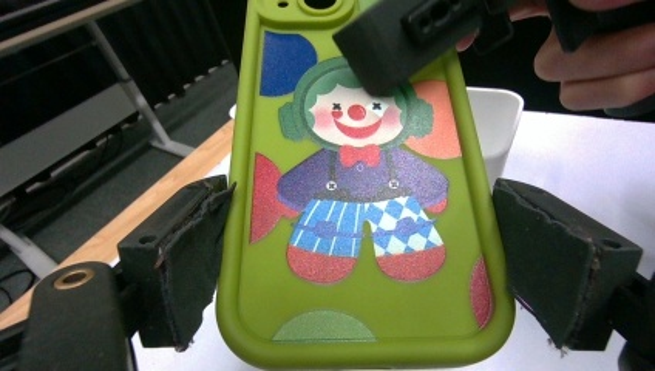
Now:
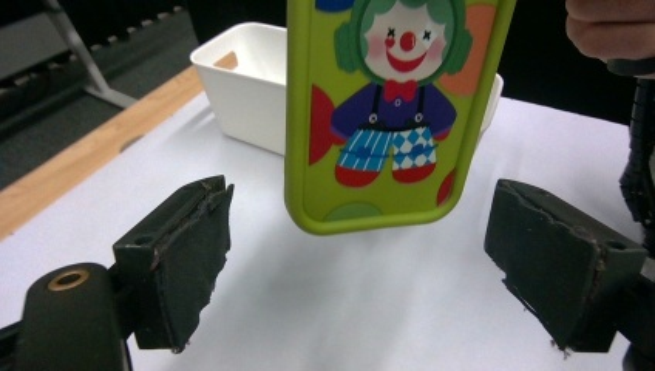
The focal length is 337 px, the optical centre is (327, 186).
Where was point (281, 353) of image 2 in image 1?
out of view
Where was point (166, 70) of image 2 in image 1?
[217, 118]
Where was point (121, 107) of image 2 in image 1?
[180, 156]
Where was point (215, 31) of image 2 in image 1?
hidden
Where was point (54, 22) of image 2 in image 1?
[125, 90]
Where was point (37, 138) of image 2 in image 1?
[114, 190]
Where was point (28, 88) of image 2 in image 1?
[106, 148]
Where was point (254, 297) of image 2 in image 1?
hidden
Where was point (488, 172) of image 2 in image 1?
hidden
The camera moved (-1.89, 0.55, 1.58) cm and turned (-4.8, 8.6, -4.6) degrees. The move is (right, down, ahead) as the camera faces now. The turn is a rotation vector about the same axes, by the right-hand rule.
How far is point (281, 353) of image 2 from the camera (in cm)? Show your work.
In image 1: out of view, so can't triangulate
Depth by eye ~ 22.9 cm
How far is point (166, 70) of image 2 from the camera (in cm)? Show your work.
In image 1: (217, 118)
Lens distortion: small
Without the rotation = (217, 118) rotated by (4.8, -8.6, 4.6) degrees = (162, 71)
Disparity in x = 162 - 166 = -4 px, too small to triangulate
Depth by eye ~ 185.3 cm
